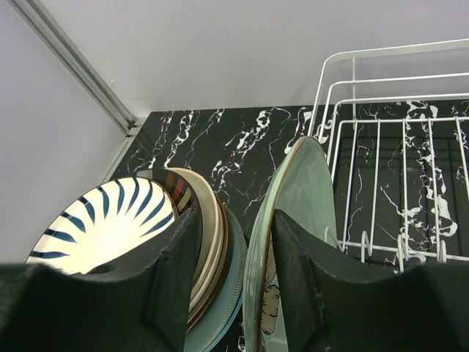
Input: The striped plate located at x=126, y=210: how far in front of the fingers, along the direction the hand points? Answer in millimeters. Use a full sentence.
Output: In the pointing direction, the distance still to close between the jaws and the striped plate is 107 millimetres.
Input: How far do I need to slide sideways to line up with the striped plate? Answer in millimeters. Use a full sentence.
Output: Centering the tool tip on the striped plate calls for a sideways translation of 128 millimetres left.
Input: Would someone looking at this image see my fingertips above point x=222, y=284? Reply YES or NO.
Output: YES.
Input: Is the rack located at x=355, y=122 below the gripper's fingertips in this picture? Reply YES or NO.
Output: NO.
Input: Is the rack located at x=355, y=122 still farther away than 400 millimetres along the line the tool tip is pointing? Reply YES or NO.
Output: NO.
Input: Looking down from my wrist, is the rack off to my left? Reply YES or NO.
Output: NO.
